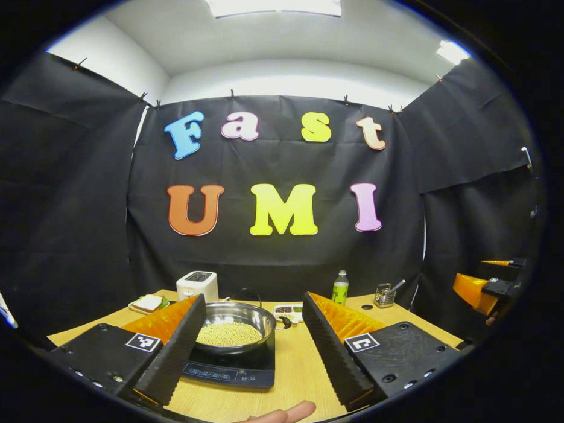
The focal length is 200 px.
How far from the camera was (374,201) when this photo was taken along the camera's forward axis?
3.288 feet

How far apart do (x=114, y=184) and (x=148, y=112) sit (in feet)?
2.21

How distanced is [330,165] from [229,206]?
2.061 ft

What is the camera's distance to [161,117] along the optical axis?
95.7cm

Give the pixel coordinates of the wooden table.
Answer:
(300,370)

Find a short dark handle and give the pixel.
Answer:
(286, 322)

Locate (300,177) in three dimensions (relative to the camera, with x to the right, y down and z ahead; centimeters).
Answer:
(10.1, -21.3, 103.9)

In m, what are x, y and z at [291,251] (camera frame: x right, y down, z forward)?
(0.049, 0.230, 0.964)

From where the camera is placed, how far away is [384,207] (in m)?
1.00

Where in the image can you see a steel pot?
(236, 323)

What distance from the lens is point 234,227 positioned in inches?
37.37

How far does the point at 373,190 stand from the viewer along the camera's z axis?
3.328 feet

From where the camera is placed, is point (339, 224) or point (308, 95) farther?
point (308, 95)

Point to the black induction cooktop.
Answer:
(231, 368)

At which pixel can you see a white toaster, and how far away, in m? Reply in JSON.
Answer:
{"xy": [196, 284], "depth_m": 0.582}

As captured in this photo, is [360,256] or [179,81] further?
[179,81]

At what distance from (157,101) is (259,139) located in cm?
90.0

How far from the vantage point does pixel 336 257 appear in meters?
0.96

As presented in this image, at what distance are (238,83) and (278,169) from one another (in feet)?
3.12

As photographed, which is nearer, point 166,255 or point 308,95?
point 166,255

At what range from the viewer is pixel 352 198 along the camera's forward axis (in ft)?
3.33

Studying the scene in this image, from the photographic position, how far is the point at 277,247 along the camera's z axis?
962mm
